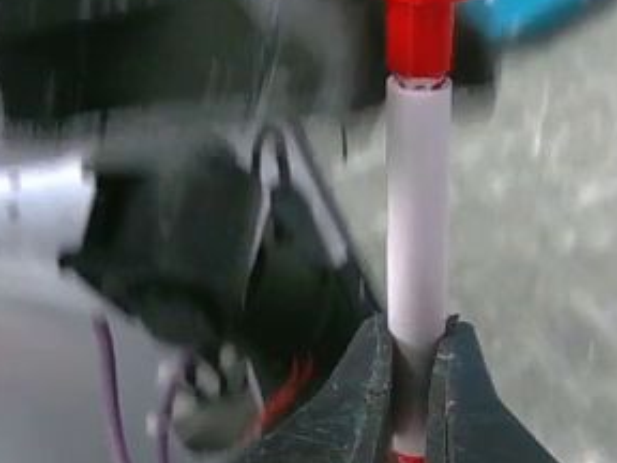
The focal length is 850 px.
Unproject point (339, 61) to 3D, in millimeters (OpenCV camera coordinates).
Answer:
(4, -21, 106)

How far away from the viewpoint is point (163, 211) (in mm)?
393

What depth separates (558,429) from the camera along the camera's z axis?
37.4cm

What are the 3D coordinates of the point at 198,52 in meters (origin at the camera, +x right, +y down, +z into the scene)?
(-0.016, -0.026, 0.127)

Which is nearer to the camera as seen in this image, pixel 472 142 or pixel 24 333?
pixel 472 142

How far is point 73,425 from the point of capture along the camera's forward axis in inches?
23.01

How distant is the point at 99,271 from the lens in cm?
38.7

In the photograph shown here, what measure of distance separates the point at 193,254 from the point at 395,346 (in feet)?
0.871

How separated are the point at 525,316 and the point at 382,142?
164mm

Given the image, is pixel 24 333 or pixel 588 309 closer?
pixel 588 309

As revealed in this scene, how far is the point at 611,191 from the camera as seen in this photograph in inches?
16.11

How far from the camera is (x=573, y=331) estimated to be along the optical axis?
39.1 centimetres

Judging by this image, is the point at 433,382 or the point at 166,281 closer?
the point at 433,382

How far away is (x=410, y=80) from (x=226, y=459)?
1.341 ft

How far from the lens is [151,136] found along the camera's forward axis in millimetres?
143

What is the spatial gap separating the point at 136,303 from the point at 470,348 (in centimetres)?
28.7

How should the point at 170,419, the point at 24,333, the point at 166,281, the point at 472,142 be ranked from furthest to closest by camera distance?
the point at 24,333 > the point at 170,419 > the point at 472,142 > the point at 166,281

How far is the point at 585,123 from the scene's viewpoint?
1.435 feet

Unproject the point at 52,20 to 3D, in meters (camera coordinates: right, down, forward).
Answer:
(-0.043, -0.036, 0.153)

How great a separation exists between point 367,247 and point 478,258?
3.03 inches

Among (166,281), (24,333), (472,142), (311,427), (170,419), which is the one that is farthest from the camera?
(24,333)

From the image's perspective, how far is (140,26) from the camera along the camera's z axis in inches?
5.44

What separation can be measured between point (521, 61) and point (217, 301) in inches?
9.07
